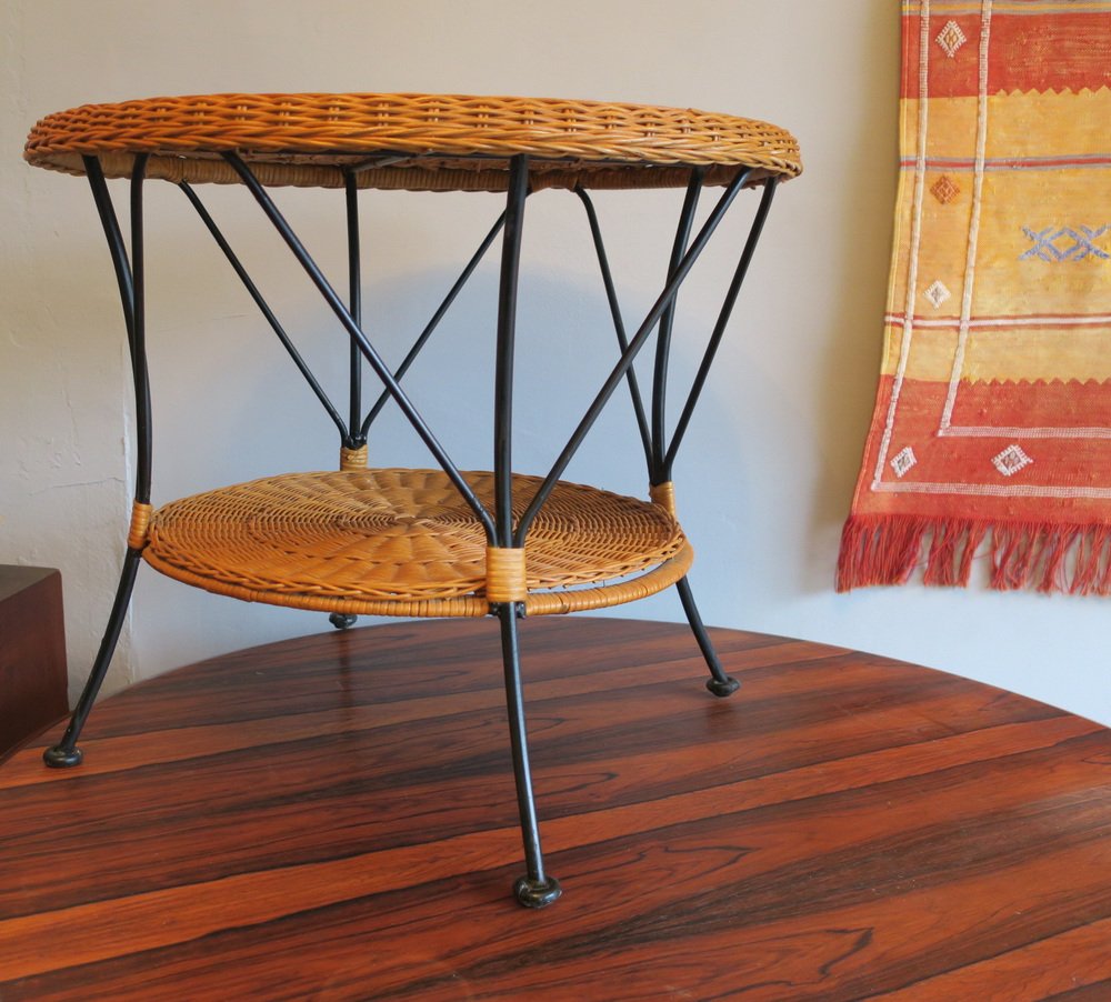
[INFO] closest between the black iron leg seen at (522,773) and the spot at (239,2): The black iron leg seen at (522,773).
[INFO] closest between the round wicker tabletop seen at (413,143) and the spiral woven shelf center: The round wicker tabletop.
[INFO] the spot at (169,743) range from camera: 119.3 centimeters.
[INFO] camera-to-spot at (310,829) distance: 107.8 centimeters.
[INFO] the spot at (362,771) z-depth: 116.4 centimeters.
